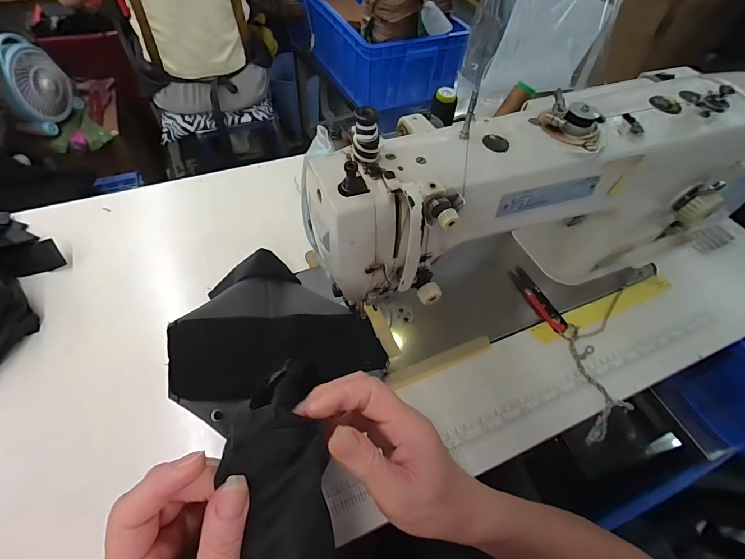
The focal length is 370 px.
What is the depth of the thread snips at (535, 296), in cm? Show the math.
Edge pixels: (512, 269), (563, 333)
Actual span ≈ 10.5 cm
Span in the image = √((563 - 512)² + (333 - 269)²) = 82 px
Depth = focal length · actual span / span in the image = 370 · 10.5 / 82 = 47.4 cm
